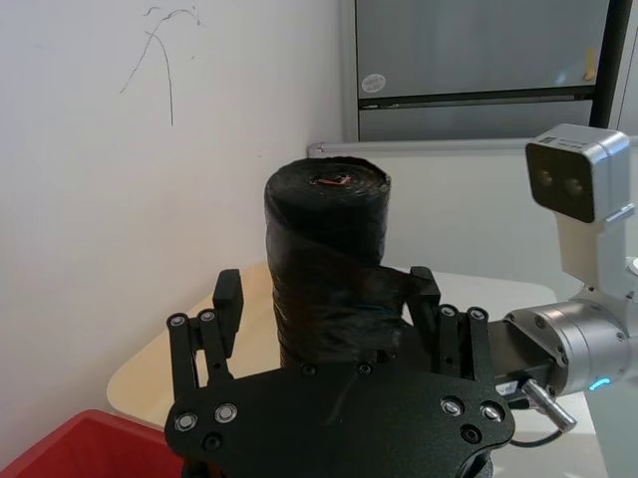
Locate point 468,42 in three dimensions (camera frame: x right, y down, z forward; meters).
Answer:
(0.412, -0.544, 1.066)

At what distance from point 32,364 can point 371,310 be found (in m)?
0.382

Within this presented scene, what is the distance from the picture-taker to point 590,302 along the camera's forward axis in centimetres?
25.2

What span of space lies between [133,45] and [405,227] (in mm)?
674

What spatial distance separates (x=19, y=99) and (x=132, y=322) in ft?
0.895

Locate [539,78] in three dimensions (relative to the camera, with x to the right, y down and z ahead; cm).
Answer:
(59.8, -43.8, 104.7)

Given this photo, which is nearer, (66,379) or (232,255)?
(66,379)

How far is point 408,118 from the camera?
46.27 inches

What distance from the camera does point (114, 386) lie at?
1.336 feet

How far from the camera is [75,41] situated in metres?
0.375

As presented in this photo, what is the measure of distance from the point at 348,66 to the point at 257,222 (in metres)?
0.635

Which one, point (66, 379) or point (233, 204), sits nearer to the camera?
point (66, 379)

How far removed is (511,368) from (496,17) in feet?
3.620

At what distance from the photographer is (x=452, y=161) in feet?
2.814

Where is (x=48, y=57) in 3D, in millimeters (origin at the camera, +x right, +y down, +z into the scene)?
(-245, -168, 354)

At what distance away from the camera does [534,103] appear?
3.497ft

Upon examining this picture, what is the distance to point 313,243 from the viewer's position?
0.146 meters

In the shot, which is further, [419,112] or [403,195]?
[419,112]

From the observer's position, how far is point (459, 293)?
0.745m

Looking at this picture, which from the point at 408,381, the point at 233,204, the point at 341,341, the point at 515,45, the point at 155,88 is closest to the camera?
the point at 408,381

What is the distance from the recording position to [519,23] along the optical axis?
1018 mm

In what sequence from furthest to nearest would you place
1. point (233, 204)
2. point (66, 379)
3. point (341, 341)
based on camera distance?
point (233, 204)
point (66, 379)
point (341, 341)

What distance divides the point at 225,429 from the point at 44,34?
0.404 meters
